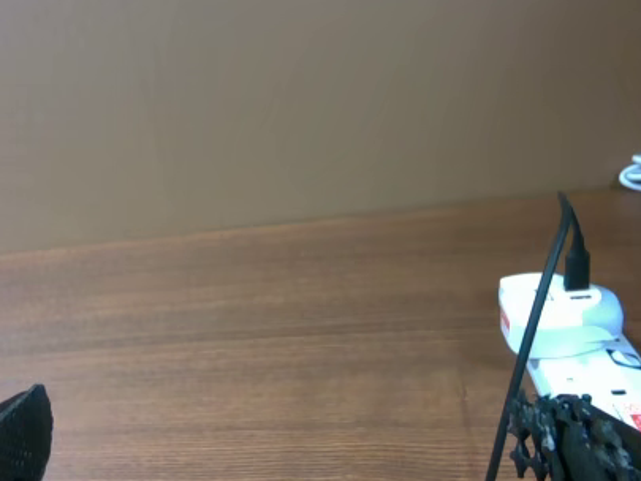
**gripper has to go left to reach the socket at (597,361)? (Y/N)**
N.

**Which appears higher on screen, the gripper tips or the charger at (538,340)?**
The charger at (538,340).

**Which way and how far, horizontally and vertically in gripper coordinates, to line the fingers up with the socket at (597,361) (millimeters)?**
Right: 180 mm, down: 131 mm.

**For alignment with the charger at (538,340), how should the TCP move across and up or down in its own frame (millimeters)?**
Right: 149 mm, down: 126 mm.

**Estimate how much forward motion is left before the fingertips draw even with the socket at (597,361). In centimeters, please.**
17.9 cm.

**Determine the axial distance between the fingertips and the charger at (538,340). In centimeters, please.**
19.3 cm.

